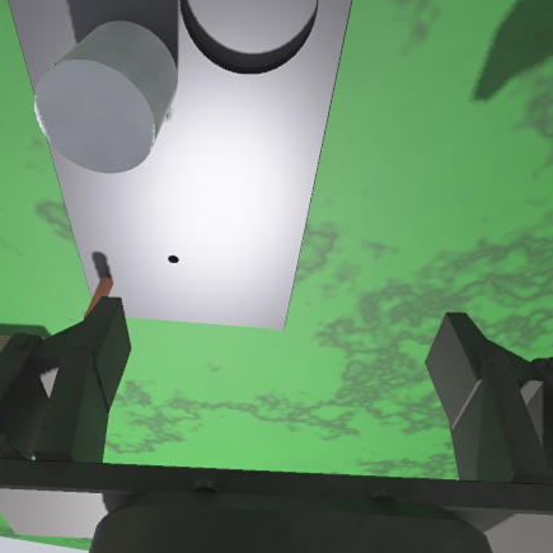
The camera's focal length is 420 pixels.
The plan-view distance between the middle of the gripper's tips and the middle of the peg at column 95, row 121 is 78 mm.
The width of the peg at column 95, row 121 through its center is 34 mm.
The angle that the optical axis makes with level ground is 45 deg.
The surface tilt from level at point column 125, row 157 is 0 deg.
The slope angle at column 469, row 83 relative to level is 0 deg.
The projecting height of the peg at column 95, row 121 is 39 mm.
